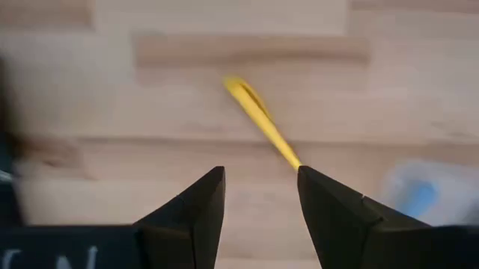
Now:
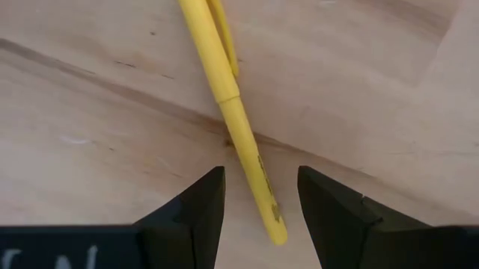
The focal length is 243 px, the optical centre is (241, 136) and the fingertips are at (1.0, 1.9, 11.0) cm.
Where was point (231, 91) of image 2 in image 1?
[268, 123]
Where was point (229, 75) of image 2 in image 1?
[263, 116]
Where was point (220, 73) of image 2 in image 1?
[259, 117]
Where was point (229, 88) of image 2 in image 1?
[266, 122]
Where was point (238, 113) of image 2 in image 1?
[275, 132]
